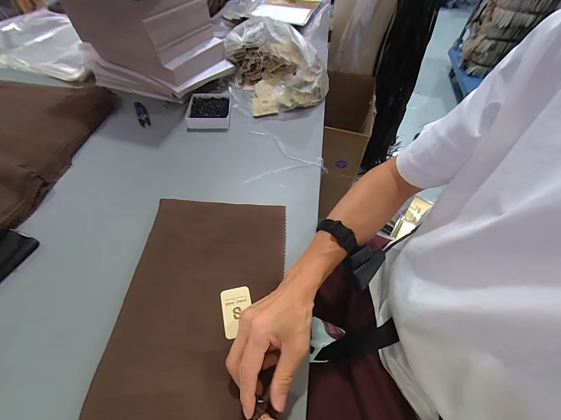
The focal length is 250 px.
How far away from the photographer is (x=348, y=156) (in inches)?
38.53

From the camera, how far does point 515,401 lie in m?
0.252

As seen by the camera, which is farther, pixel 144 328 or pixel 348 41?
pixel 348 41

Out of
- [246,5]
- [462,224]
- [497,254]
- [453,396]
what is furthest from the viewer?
[246,5]

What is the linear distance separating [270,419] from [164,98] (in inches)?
27.74

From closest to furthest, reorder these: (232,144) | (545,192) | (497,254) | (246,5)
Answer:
(545,192) → (497,254) → (232,144) → (246,5)

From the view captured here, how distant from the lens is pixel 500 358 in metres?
0.253

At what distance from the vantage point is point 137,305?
0.339m

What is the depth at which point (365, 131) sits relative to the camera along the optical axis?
1009mm

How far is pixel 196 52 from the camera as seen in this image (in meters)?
0.624

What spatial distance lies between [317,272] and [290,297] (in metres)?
0.049

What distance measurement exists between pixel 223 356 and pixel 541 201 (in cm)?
35.1

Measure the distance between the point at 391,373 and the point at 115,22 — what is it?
862 millimetres

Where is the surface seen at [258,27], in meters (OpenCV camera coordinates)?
(-0.059, -0.494, 0.681)

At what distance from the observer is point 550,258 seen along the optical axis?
18.4 centimetres

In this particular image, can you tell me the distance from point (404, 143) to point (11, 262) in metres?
1.808

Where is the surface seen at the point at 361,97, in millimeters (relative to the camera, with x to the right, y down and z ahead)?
(376, -525, 1169)

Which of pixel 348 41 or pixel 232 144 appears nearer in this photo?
pixel 232 144

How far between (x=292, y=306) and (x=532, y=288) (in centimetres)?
21.7

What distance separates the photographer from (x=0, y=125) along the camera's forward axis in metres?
0.560

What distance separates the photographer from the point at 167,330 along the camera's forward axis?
33.0 centimetres

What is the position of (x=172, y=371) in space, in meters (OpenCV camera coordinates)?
(-0.129, 0.192, 0.301)

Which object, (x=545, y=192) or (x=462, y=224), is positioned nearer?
(x=545, y=192)
